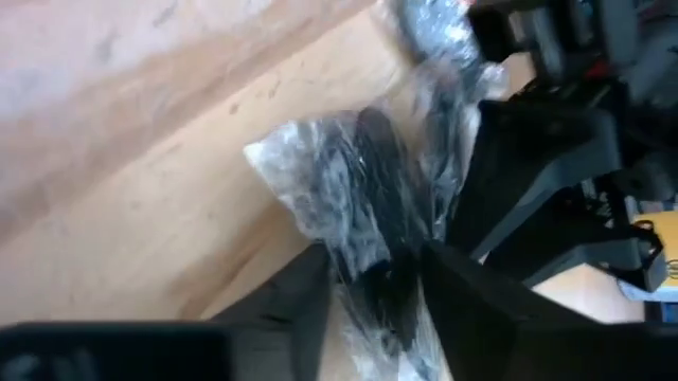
(1) Camera distance of the spot at pixel <447, 178>? Roughly is fine.
Solution: ~16cm.
(2) Camera distance of the spot at pixel <304, 65>? Roughly is fine.
Solution: ~15cm.
(3) Camera distance of the spot at pixel <164, 42>? Roughly is fine.
Solution: ~11cm.
(4) Camera distance of the spot at pixel <31, 139>? Roughly is fine.
Solution: ~9cm.
